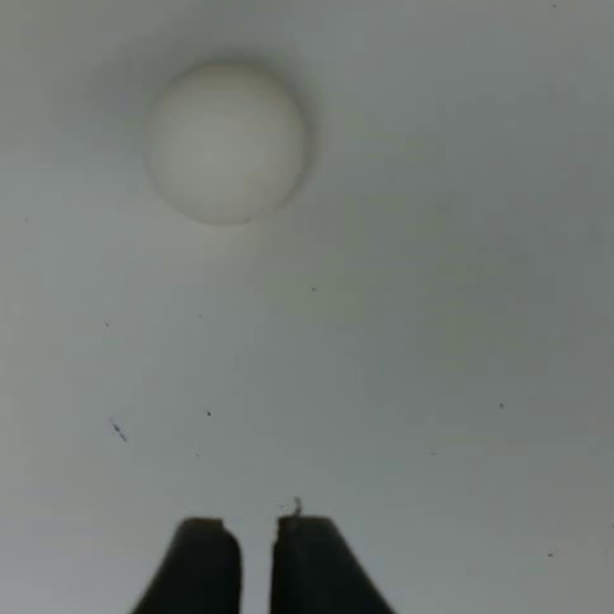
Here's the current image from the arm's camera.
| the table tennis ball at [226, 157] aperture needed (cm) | 4.1 |
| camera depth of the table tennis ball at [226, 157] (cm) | 28.7 |
